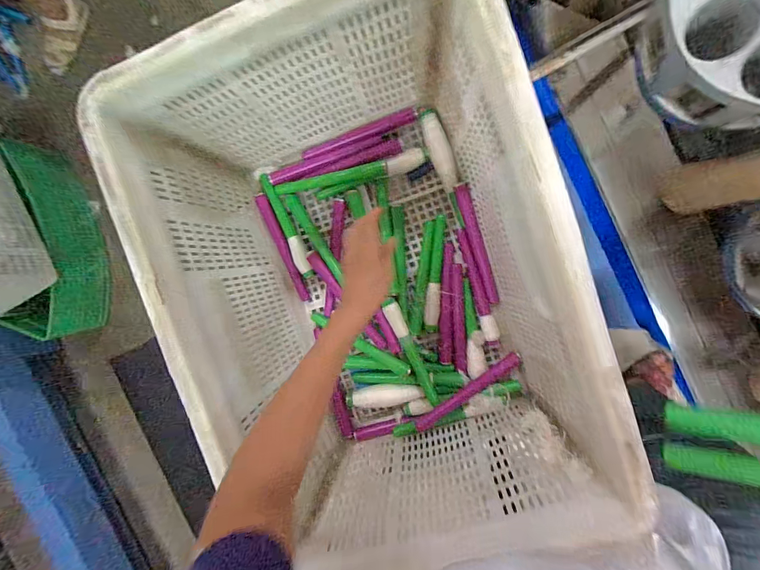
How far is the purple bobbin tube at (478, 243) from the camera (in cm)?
57.8
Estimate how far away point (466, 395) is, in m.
0.562
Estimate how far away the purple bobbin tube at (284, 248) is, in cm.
61.4
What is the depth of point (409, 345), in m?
0.582
